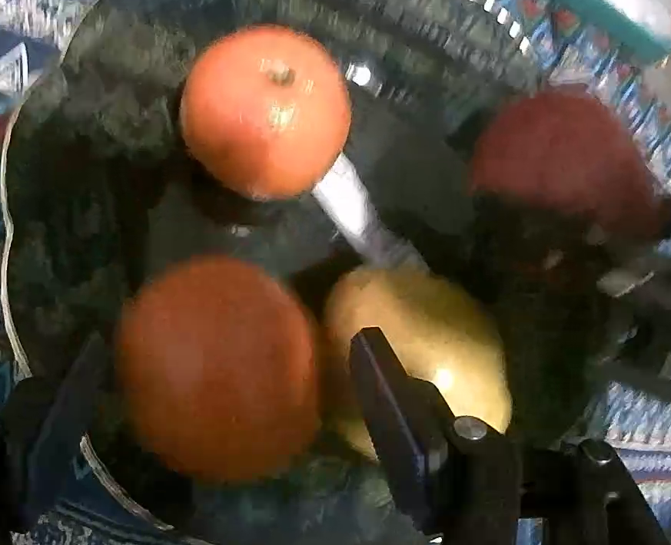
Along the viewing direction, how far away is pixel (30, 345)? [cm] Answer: 10.6 centimeters
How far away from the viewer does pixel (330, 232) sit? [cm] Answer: 19.7 centimeters
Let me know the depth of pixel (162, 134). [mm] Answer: 173 millimeters
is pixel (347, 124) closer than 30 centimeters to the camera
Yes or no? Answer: yes
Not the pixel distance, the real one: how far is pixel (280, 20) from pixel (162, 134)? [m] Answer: 0.084 meters
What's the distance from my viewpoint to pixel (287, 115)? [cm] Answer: 14.5 centimeters
